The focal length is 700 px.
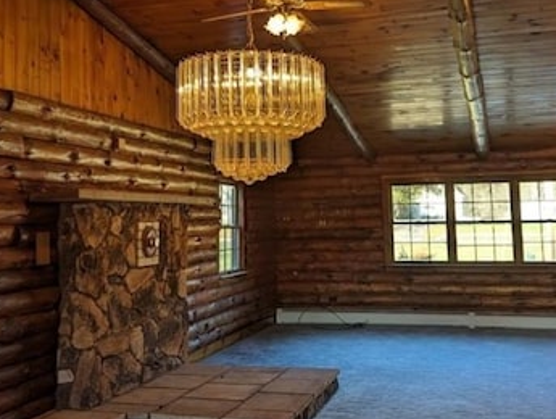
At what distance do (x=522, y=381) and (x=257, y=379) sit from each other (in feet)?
8.66

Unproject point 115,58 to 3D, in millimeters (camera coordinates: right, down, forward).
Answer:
(-1612, -1495, 6857)

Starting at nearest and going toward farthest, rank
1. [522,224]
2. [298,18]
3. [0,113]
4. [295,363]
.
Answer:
[298,18], [0,113], [295,363], [522,224]

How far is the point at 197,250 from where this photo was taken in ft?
28.2

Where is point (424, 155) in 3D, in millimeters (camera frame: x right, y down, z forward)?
(2276, -840, 10718)

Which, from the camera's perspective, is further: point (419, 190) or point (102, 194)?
point (419, 190)

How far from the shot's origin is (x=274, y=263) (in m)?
11.3

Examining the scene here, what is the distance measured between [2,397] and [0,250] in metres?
1.05

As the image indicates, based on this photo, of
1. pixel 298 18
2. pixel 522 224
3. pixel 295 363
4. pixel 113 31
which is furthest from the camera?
pixel 522 224

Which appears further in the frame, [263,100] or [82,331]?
[82,331]

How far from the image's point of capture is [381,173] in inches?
433

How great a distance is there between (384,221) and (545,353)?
11.1 ft

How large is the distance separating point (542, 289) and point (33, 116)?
25.3ft

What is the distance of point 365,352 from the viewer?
8682 millimetres

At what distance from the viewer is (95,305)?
569 cm

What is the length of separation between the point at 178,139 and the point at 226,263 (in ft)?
7.89

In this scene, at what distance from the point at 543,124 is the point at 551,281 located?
241cm

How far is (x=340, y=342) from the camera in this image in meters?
9.40

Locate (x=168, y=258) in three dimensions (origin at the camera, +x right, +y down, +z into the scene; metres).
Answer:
(-1.03, 0.46, 6.67)

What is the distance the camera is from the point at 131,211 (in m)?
6.07

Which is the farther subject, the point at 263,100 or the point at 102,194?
the point at 102,194

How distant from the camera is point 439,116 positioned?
919cm

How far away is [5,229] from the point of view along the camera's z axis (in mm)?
5258
